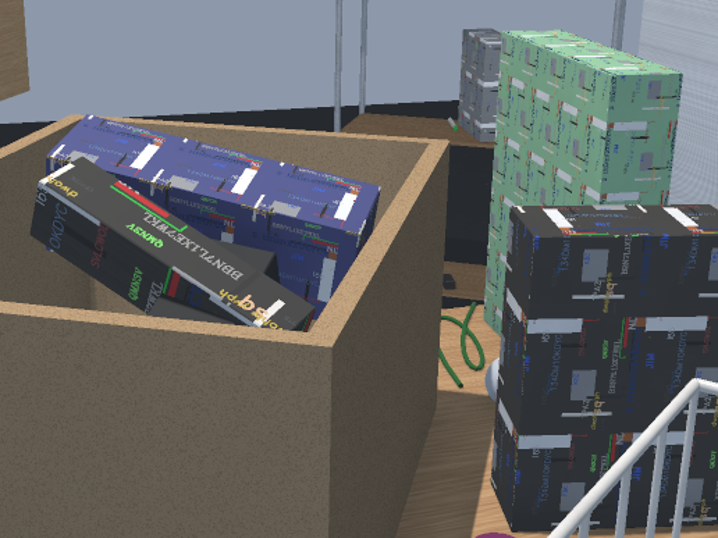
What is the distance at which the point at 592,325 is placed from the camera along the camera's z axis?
73.4 centimetres

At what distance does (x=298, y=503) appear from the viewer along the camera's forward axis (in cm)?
53.6

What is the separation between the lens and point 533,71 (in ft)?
3.215

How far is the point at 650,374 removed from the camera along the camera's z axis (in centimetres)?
75.0

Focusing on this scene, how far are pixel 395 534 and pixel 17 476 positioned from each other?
292 millimetres

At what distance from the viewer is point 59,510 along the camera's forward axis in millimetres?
564

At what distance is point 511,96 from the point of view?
40.55 inches

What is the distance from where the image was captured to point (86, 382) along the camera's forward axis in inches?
21.15

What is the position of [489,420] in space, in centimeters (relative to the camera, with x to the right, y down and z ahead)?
(10.3, 12.0, 93.2)

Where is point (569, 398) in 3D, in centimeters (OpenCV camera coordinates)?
(13.3, 8.2, 75.0)

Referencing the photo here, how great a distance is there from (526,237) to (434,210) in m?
0.108

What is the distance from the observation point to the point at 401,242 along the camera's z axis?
2.231 ft
